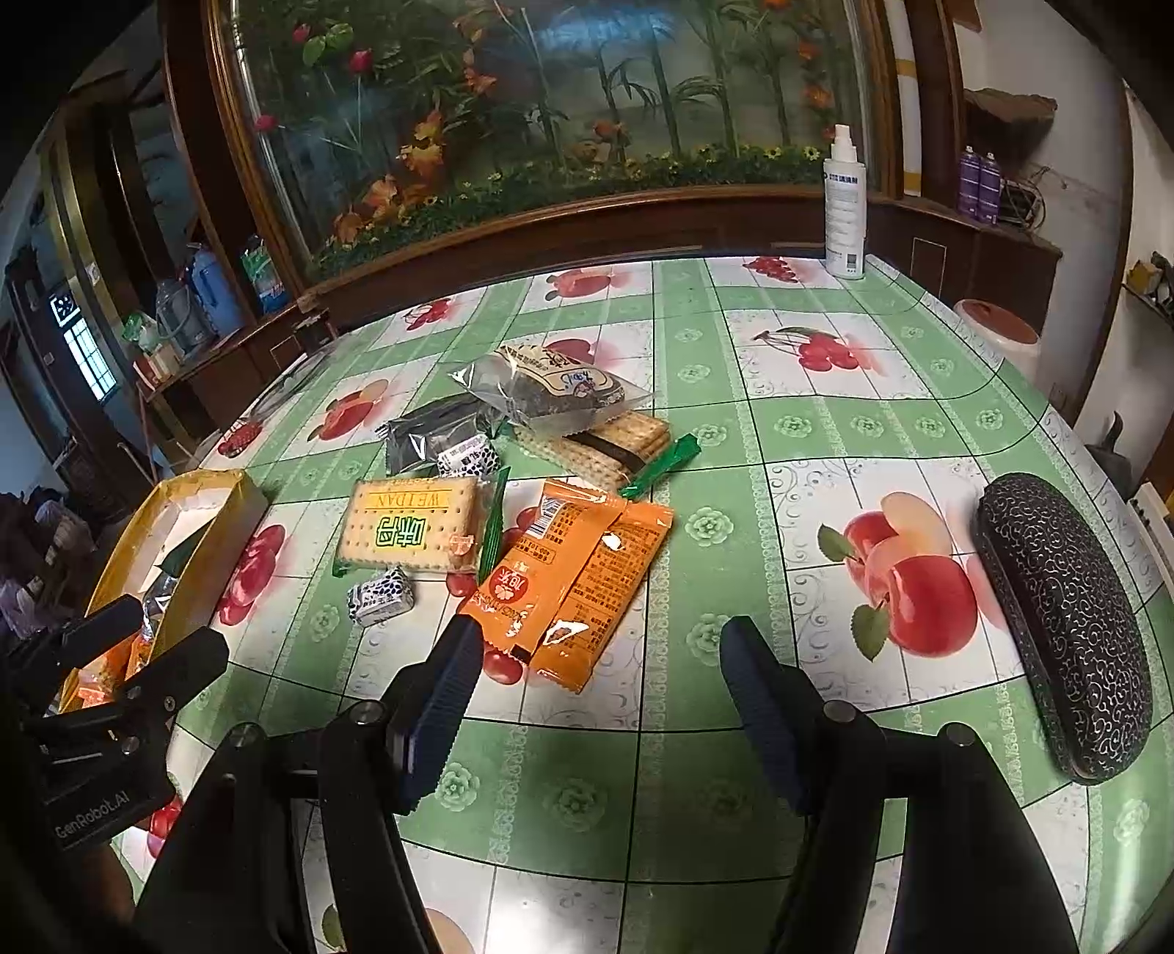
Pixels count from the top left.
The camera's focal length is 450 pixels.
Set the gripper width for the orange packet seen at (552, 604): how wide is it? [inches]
Roughly 2.2 in
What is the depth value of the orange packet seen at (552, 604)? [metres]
Roughly 0.183 m
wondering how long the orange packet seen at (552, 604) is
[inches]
Roughly 3.3 in
